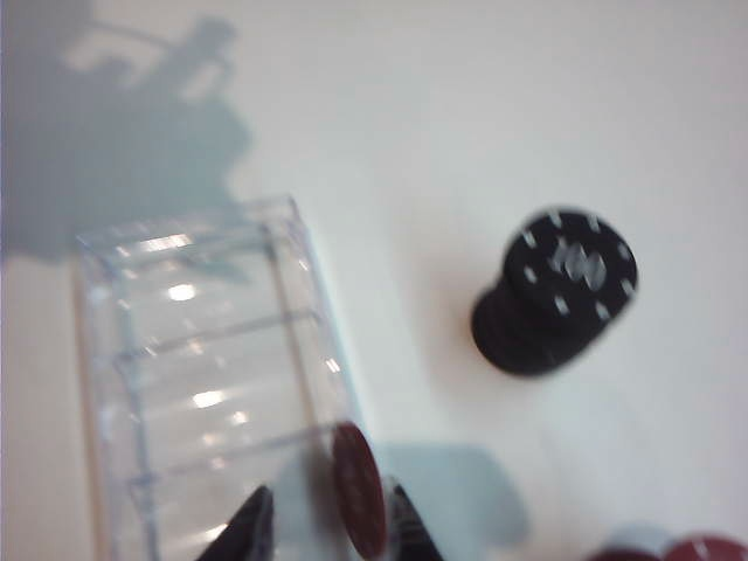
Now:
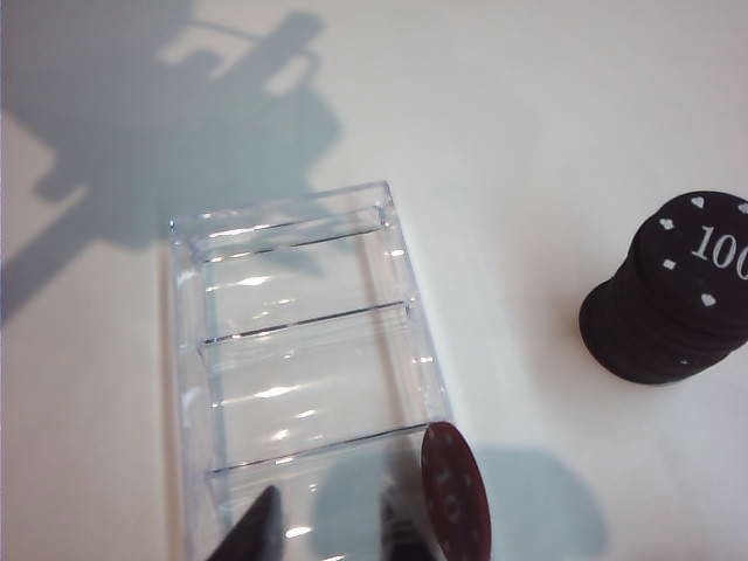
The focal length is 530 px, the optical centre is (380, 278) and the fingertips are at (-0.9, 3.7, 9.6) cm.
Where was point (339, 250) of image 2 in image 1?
[249, 261]
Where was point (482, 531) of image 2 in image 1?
[379, 520]
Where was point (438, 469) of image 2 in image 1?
[344, 466]
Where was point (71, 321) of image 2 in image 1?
out of view
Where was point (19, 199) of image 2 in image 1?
out of view
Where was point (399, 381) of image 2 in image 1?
[311, 385]
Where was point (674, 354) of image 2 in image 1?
[544, 353]
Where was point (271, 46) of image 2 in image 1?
[183, 53]
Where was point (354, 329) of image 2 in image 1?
[267, 336]
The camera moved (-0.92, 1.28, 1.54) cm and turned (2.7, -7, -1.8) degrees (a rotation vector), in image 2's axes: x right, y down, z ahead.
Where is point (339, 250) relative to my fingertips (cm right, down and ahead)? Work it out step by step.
In image 1: (249, 261)
Lens distortion: small
Without the rotation = (249, 261) rotated by (-2.7, 7, 1.8) degrees = (316, 283)
Disparity in y = 283 - 250 = 33 px
Pixels from centre = 283 - 278 = 5 px
Depth = (focal length × move down - pixels from centre × move ahead) / disparity = (530 × 1.28 - 5 × 1.54) / 33 = (678.4 - 7.7) / 33 = 670.7 / 33 = 20.3 cm
Right of the camera = (x - centre x) × depth / focal length = (339 - 380) × 20.3 / 530 = -1.6 cm
Down from the camera = (y - centre y) × depth / focal length = (250 - 278) × 20.3 / 530 = -1.1 cm
Offset = (right, down, depth) - fingertips = (-1.6, -1.1, 20.3) - (-0.9, 3.7, 9.6) = (-0.7, -4.8, 10.7) cm
Between the fingers? no
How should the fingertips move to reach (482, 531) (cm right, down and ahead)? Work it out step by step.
In image 1: (379, 520)
Lens distortion: small
Without the rotation = (379, 520) rotated by (-2.7, 7, 1.8) degrees = (437, 553)
Disparity in x = 437 - 482 = -45 px
Pixels from centre = 437 - 380 = 57 px
Depth = (focal length × move right - pixels from centre × move ahead) / disparity = (530 × (-0.92) - 57 × 1.54) / (-45) = (-487.6 - 87.78) / (-45) = -575.38 / (-45) = 12.8 cm
Right of the camera = (x - centre x) × depth / focal length = (482 - 380) × 12.8 / 530 = 2.5 cm
Down from the camera = (y - centre y) × depth / focal length = (531 - 278) × 12.8 / 530 = 6.1 cm
Offset = (right, down, depth) - fingertips = (2.5, 6.1, 12.8) - (-0.9, 3.7, 9.6) = (3.4, 2.4, 3.2) cm
Between the fingers? no
